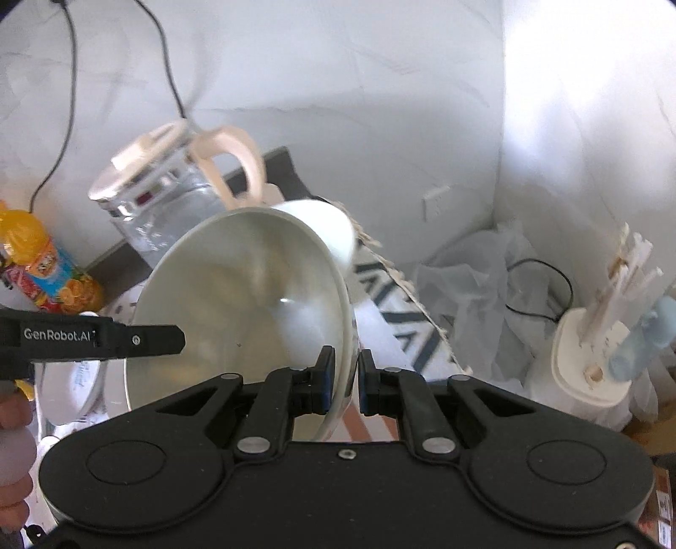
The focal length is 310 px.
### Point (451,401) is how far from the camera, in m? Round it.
0.08 m

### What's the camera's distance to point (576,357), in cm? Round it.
47 cm

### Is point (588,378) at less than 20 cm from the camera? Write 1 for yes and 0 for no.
0

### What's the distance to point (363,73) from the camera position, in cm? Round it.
47 cm

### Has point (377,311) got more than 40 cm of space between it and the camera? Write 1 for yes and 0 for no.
0

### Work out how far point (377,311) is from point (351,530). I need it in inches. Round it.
11 in

